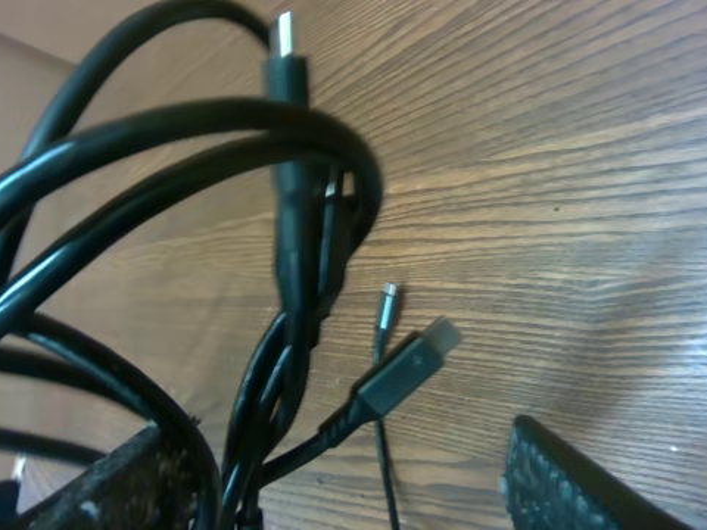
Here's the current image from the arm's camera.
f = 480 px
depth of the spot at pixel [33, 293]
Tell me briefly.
The spot at pixel [33, 293] is at a depth of 3.0 in.
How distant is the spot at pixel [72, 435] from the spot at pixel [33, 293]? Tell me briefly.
The distance from the spot at pixel [33, 293] to the spot at pixel [72, 435] is 29.5 in.
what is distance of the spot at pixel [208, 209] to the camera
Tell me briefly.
The camera is separated from the spot at pixel [208, 209] by 19.6 in.
